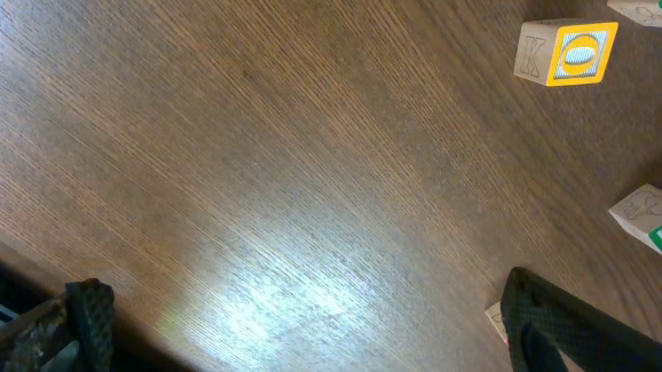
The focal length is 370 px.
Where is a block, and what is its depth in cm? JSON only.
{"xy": [564, 47], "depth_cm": 18.7}
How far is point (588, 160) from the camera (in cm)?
25.0
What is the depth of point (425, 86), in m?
0.224
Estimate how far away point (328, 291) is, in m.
0.289
